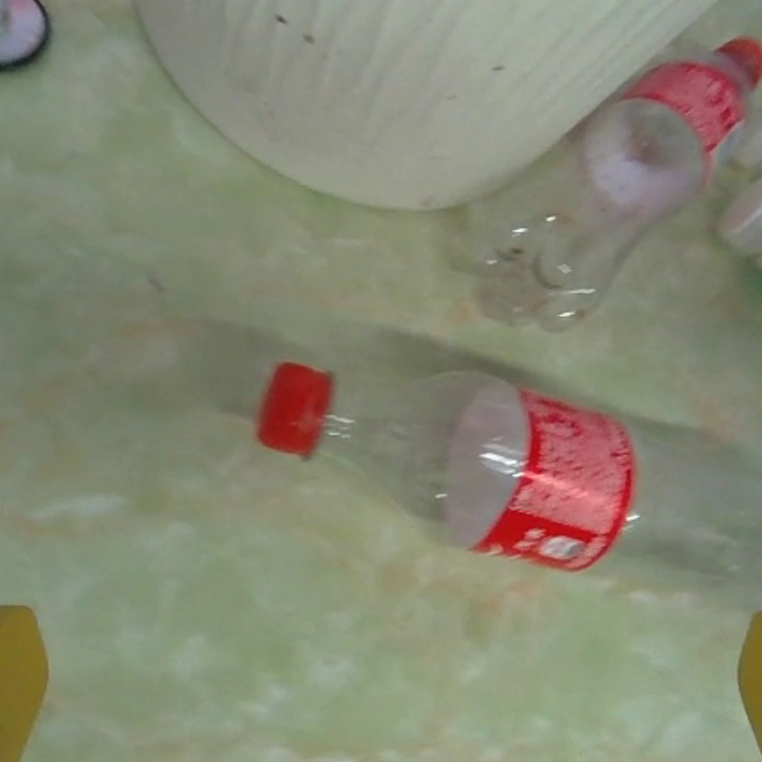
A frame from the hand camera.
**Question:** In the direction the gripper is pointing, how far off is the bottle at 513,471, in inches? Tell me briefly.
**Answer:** 4.8 inches.

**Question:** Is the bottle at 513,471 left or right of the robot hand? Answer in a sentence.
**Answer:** I'd say right.

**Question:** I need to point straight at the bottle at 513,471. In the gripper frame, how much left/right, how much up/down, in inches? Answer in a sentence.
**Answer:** You'd move 1.6 inches to the right and 2.7 inches down.

